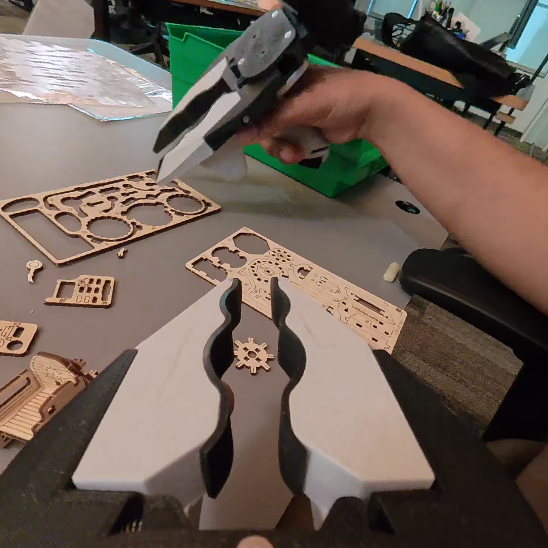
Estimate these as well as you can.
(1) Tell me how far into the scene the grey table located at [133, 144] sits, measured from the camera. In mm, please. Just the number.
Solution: 430
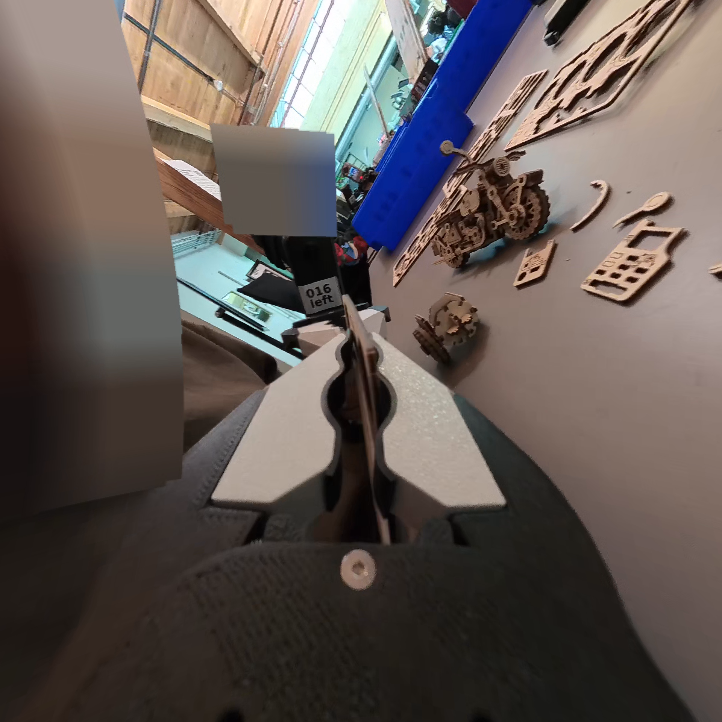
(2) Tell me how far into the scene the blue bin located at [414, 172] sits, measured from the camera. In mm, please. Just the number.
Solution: 588
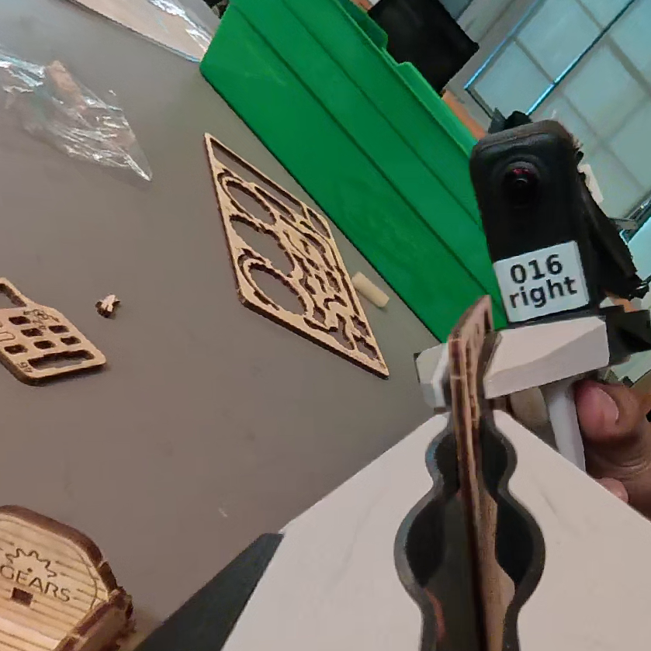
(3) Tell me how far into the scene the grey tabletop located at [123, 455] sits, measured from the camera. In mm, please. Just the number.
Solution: 190
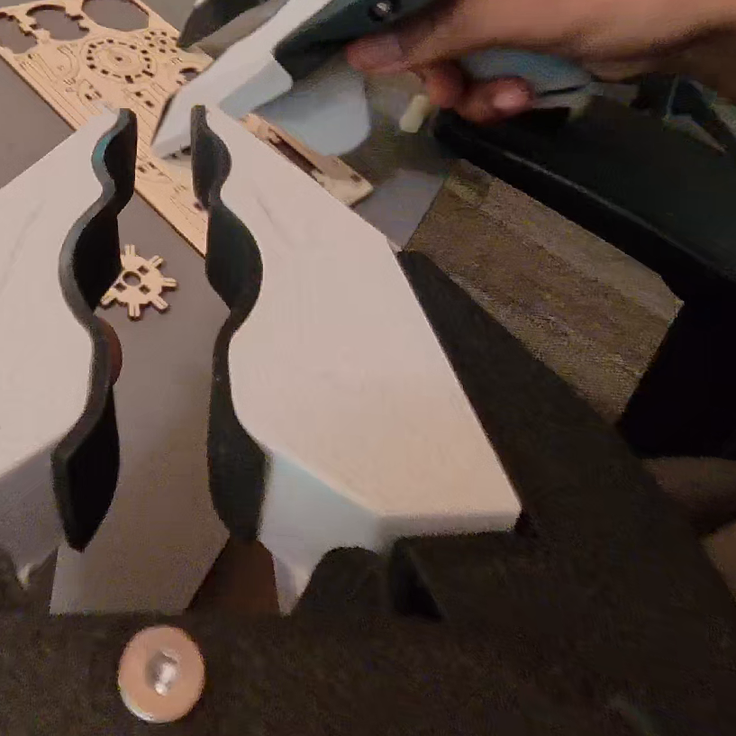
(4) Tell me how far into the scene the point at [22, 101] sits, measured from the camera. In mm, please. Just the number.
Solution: 243
